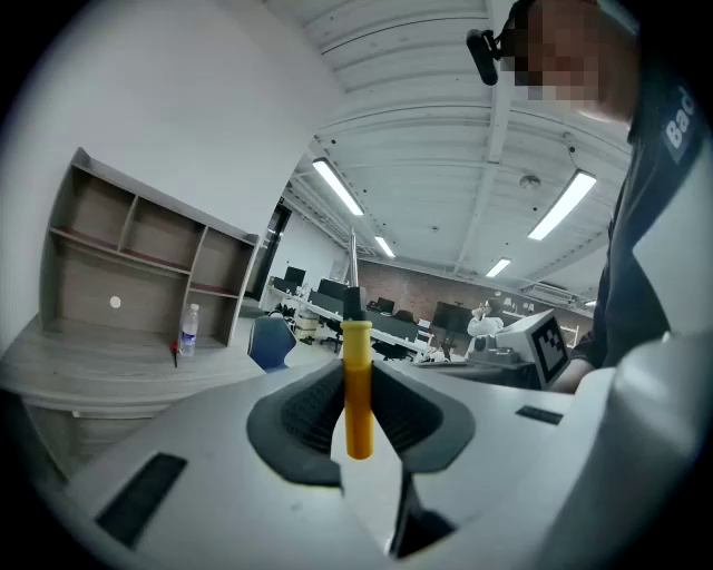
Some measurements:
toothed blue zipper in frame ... no
yellow handle in view ... yes
